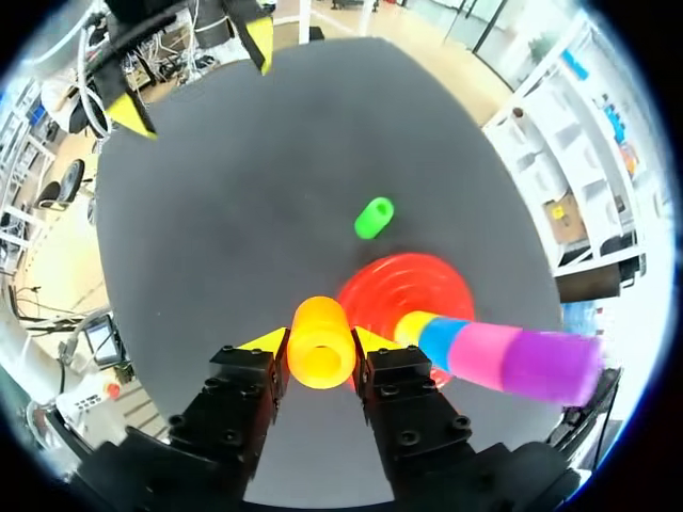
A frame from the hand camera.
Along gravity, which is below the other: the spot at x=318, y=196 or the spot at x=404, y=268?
the spot at x=318, y=196

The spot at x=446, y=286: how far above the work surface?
0.9 inches

